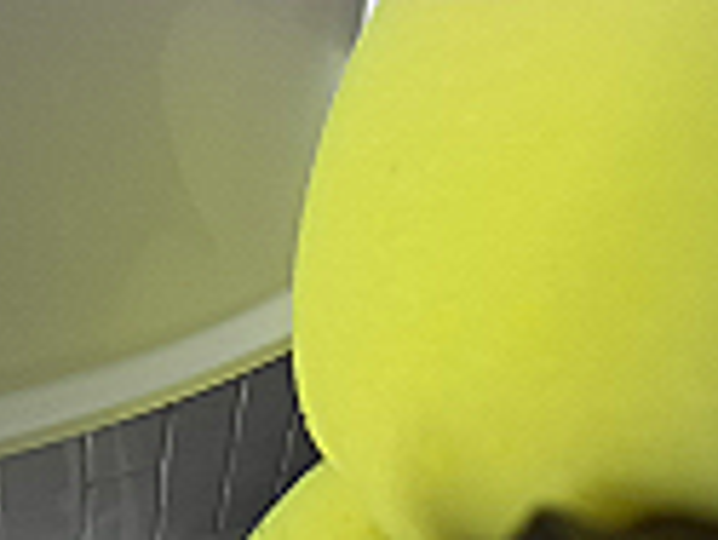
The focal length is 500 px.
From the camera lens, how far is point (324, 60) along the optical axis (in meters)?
0.18

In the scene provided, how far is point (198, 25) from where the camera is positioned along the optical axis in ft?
0.54

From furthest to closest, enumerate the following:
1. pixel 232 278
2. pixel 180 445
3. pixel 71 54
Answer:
pixel 180 445 → pixel 232 278 → pixel 71 54

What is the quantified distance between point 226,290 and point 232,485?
1.954ft

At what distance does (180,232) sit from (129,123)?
0.127ft

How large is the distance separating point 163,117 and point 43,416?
0.348 ft

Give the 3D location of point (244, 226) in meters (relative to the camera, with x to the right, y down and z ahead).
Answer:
(-0.042, -0.016, 0.187)

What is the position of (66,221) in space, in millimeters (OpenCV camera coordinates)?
(-94, -16, 166)

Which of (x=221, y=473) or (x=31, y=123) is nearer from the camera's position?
(x=31, y=123)

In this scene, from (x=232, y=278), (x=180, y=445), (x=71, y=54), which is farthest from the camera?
(x=180, y=445)

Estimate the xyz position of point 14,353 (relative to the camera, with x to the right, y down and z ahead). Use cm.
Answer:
(-11.3, 2.7, 17.0)

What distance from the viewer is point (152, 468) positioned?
613 millimetres

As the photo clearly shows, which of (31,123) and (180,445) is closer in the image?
(31,123)

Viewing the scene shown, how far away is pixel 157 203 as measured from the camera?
17.5 centimetres

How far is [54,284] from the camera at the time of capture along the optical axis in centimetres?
17.0

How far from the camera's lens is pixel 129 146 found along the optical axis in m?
0.17

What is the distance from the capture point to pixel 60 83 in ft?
0.51

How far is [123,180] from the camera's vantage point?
0.555 feet

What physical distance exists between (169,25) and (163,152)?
0.04 metres

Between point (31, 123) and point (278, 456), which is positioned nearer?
point (31, 123)

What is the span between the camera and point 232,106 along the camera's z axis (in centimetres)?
17.4

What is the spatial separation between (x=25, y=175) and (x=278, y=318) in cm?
9.3

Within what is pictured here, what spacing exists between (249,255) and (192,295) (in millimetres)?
25
